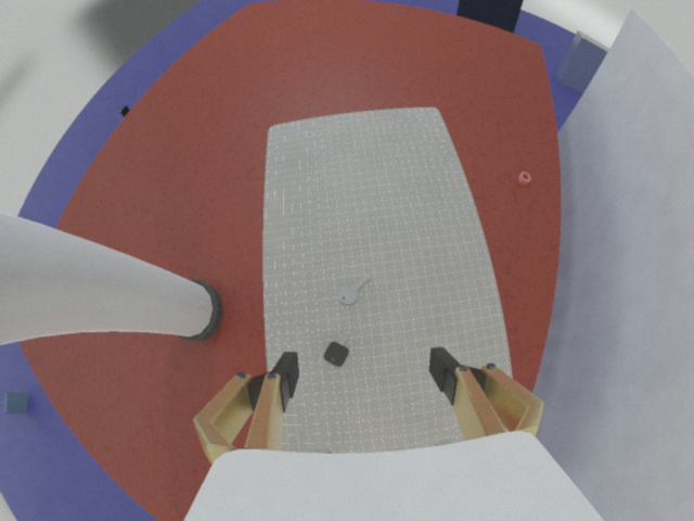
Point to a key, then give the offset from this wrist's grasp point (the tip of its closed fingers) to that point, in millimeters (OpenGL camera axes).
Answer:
(337, 351), offset (-22, -55, -190)

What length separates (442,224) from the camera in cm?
39.2

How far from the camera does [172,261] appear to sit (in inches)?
16.16

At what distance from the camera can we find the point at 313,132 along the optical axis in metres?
0.467

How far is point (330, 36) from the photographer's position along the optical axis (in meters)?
0.593

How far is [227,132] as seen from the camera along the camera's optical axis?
0.493m

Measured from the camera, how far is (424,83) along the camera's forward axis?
499mm

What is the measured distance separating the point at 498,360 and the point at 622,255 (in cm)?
41.7

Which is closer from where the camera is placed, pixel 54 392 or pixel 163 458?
pixel 163 458

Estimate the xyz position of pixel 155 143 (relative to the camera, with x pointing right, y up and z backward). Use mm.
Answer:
(-441, 269, -514)

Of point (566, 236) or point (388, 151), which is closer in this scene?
point (388, 151)

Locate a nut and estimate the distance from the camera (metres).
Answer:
(524, 176), 0.408 metres

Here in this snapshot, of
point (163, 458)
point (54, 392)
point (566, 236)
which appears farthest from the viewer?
point (566, 236)

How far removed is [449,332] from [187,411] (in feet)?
1.278

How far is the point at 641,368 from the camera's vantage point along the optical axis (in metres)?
0.264

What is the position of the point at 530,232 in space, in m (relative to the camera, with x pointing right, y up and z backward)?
(0.286, 0.043, -0.378)

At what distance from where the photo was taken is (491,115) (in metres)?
0.461

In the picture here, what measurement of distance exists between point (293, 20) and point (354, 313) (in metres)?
0.887

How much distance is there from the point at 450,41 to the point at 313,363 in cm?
80.3
